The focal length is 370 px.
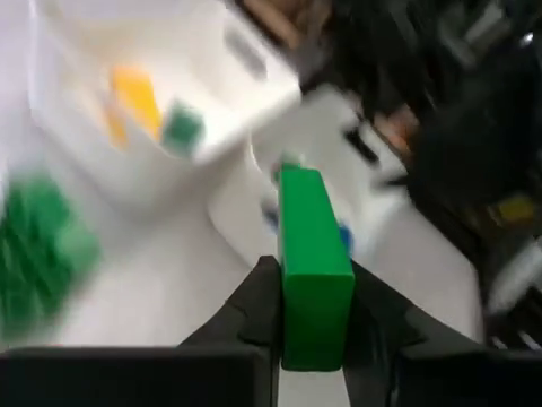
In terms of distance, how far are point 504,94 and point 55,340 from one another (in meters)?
0.279

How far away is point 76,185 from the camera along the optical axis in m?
0.246

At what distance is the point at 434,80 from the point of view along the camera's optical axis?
234 mm

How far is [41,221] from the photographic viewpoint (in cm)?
19.4

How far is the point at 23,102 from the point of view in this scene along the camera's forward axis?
25.4 cm

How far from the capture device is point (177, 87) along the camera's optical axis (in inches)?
14.00

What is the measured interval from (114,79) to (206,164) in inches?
4.08

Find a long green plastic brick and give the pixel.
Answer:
(312,262)

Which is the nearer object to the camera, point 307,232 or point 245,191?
point 307,232

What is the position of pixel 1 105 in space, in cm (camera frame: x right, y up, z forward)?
(-18.3, 6.6, 24.4)

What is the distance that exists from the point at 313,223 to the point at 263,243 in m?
0.185

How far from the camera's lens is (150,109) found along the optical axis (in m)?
0.281

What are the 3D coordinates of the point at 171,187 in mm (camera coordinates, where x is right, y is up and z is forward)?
(-70, 11, 254)

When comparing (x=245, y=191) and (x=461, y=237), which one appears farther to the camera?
(x=461, y=237)

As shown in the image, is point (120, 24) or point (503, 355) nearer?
point (503, 355)

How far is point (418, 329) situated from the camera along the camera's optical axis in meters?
0.063

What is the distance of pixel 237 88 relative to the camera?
14.98 inches

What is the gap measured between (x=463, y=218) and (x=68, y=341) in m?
0.558
